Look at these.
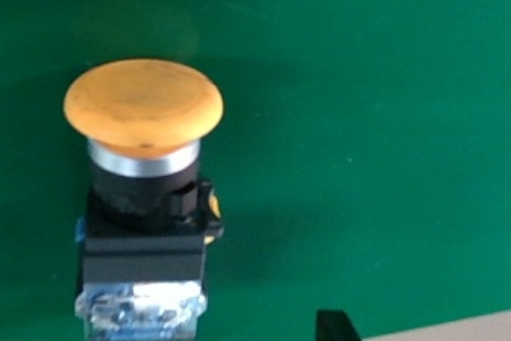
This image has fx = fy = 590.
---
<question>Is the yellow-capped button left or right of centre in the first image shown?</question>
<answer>left</answer>
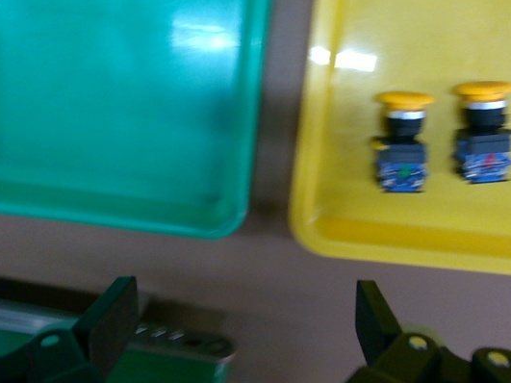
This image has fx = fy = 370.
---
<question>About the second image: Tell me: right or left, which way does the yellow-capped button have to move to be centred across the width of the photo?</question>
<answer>left</answer>
